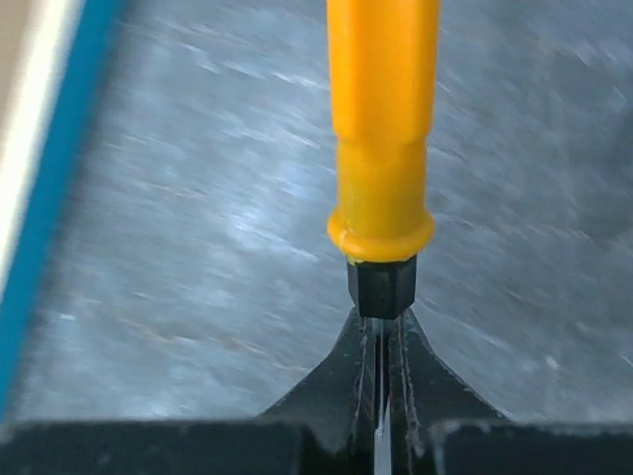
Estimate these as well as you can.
Query: quick q: point (283, 389) farther from cam than point (379, 207)? Yes or no?
Result: yes
Query: Length of the straight line joining point (283, 389) and point (383, 127)?
Result: 16.5 cm
Query: Who is nearer to the camera, point (508, 305) or point (190, 63)?
Result: point (508, 305)
Query: distance camera point (242, 155)
Result: 22.0 cm
Query: Which is further into the scene, point (383, 127) or point (488, 5)?
Result: point (488, 5)
Query: Give the 3D distance separating point (508, 305) and point (488, 5).
Result: 10.0 cm
Query: how far between point (190, 63) and point (242, 155)
Result: 4.0 cm
